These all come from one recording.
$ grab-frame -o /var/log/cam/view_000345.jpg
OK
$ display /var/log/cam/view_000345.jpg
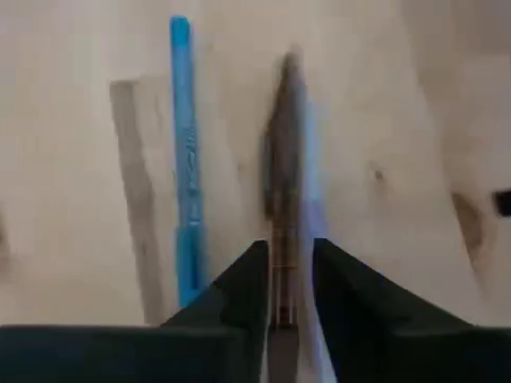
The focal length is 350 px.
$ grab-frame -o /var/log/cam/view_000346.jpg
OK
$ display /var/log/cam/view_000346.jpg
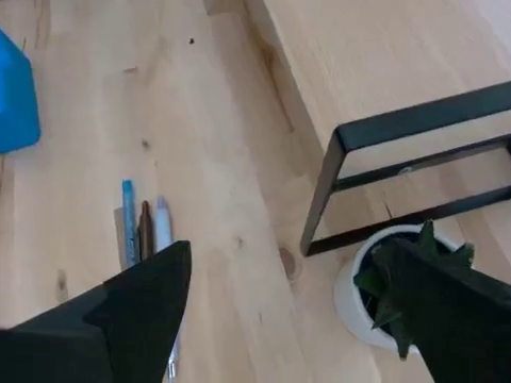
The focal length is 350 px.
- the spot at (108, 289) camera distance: 7.1 cm
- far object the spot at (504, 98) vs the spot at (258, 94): The spot at (258, 94)
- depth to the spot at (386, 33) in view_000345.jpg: 15.3 cm
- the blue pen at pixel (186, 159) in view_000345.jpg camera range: 13.9 cm
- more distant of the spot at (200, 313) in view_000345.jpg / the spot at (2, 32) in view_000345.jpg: The spot at (2, 32) in view_000345.jpg
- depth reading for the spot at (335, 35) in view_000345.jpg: 15.2 cm
